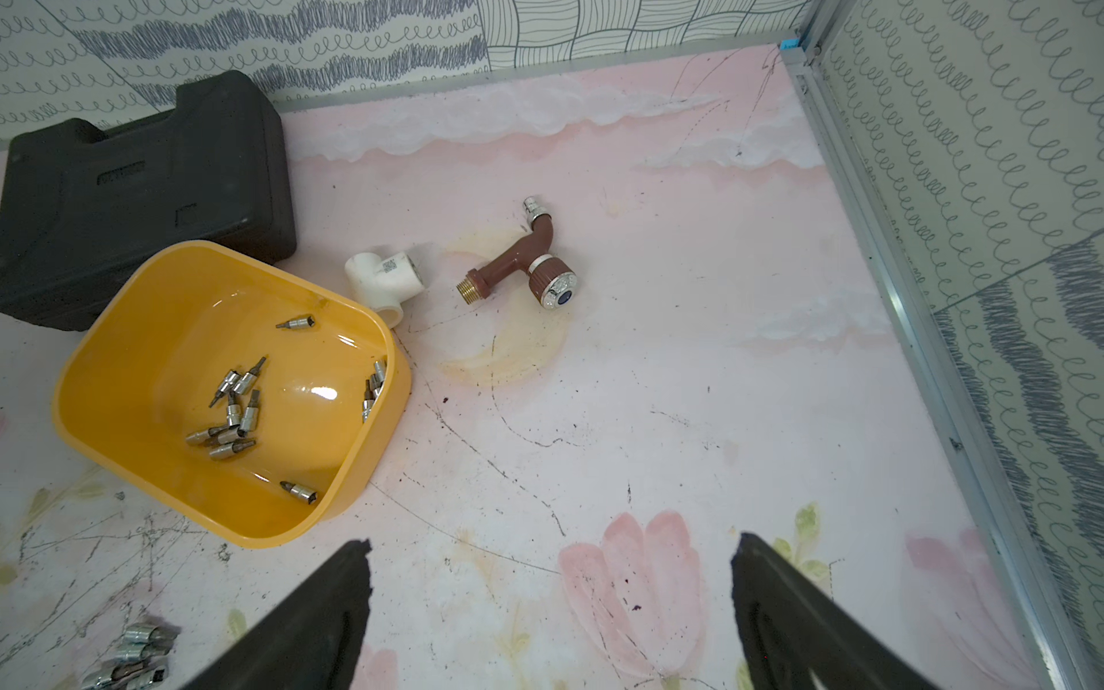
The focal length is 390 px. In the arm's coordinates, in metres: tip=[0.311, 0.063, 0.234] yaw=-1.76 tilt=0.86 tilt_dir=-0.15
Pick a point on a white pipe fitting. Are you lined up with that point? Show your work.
White pipe fitting: pixel (385, 281)
Going straight down, the gripper lands at: (562, 524)
Gap right in the picture ≈ -0.149 m
Gap up in the picture ≈ 0.178 m
Picture right, in the arm's axes = (cos(yaw), sin(yaw)) = (cos(-1.76), sin(-1.76)) = (-0.188, -0.982)
Picture up, in the arm's axes = (-sin(yaw), cos(yaw)) = (0.982, -0.188)
Move = gap right × picture right + gap up × picture up = -0.149 × (-0.188, -0.982) + 0.178 × (0.982, -0.188) = (0.203, 0.113) m
New position = tip + move = (0.311, 0.063) + (0.203, 0.113) = (0.514, 0.176) m
Length of the move = √(0.203² + 0.113²) = 0.232 m
Lined up (within 0.02 m)? 0.232 ≥ 0.02, so no
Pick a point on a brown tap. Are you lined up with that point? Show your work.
Brown tap: pixel (554, 281)
Going straight down, the gripper lands at: (562, 524)
Gap right in the picture ≈ -0.005 m
Gap up in the picture ≈ 0.173 m
Picture right, in the arm's axes = (cos(yaw), sin(yaw)) = (cos(-1.76), sin(-1.76)) = (-0.188, -0.982)
Picture up, in the arm's axes = (-sin(yaw), cos(yaw)) = (0.982, -0.188)
Move = gap right × picture right + gap up × picture up = -0.005 × (-0.188, -0.982) + 0.173 × (0.982, -0.188) = (0.171, -0.028) m
New position = tip + move = (0.311, 0.063) + (0.171, -0.028) = (0.482, 0.035) m
Length of the move = √(0.171² + (-0.028)²) = 0.173 m
Lined up (within 0.02 m)? 0.173 ≥ 0.02, so no
